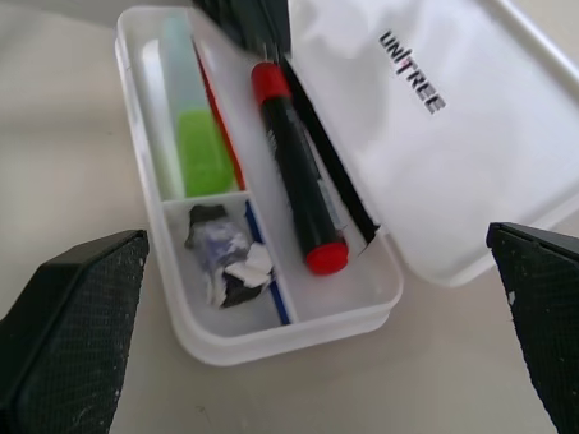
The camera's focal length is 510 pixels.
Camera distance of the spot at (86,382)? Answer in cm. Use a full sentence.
The spot at (86,382) lies at roughly 7.1 cm from the camera.
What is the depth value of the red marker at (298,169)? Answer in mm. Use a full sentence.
Measured from the camera, the red marker at (298,169) is 205 mm away.
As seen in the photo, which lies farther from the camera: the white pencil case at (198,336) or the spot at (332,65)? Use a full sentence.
In this photo, of the white pencil case at (198,336) and the spot at (332,65), the more distant one is the spot at (332,65).
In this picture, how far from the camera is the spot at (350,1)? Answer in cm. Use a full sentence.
The estimated depth of the spot at (350,1) from the camera is 23.4 cm.
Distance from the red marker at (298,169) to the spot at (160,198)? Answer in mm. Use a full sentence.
The distance from the spot at (160,198) to the red marker at (298,169) is 56 mm.
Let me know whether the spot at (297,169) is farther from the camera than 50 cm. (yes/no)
No.
